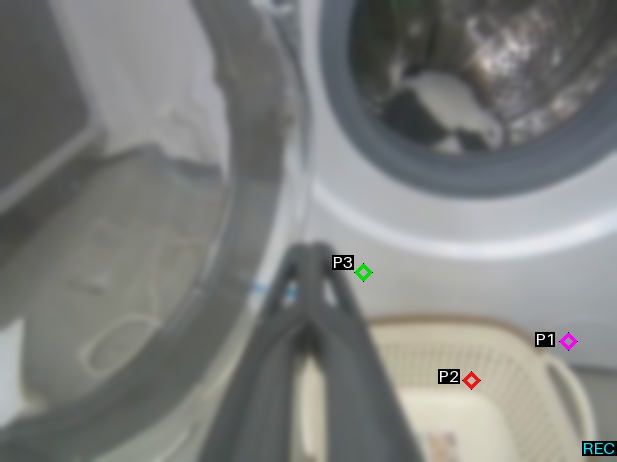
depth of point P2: 57.5 cm
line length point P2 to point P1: 14.9 cm
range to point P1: 55.7 cm
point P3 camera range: 55.2 cm
